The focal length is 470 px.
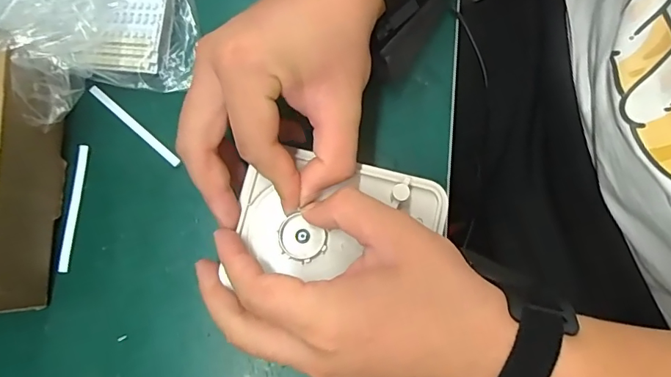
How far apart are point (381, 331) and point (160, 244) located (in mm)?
183

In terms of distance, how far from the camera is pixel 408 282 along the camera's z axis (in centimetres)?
22.9

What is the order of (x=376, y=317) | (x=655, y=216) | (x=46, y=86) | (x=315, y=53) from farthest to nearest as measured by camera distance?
1. (x=655, y=216)
2. (x=46, y=86)
3. (x=315, y=53)
4. (x=376, y=317)

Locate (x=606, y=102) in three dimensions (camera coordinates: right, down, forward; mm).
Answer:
(198, -63, 343)

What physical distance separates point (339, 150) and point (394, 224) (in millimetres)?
53

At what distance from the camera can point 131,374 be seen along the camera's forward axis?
1.026 ft

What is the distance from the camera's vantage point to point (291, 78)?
243 mm

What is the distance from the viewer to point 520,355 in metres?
0.222

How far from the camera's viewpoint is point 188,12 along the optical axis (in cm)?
35.0

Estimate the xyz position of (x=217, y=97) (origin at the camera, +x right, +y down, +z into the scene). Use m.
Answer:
(-0.064, -0.050, 0.254)

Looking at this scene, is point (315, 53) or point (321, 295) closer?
point (321, 295)

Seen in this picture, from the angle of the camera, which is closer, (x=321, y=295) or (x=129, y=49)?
(x=321, y=295)

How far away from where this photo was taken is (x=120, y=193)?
0.335 meters

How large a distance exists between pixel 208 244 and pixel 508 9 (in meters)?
0.379

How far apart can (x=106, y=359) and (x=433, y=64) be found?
1.007 feet

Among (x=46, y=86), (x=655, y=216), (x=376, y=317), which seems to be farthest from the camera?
(x=655, y=216)

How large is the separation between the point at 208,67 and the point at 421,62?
6.48 inches

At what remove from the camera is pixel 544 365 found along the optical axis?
0.720ft

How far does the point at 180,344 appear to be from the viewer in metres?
0.316

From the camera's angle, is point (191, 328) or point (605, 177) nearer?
point (191, 328)

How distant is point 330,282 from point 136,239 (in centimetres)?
16.9

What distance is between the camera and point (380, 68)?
30.9 centimetres

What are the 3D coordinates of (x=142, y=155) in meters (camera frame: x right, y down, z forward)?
(-0.140, -0.024, 0.338)
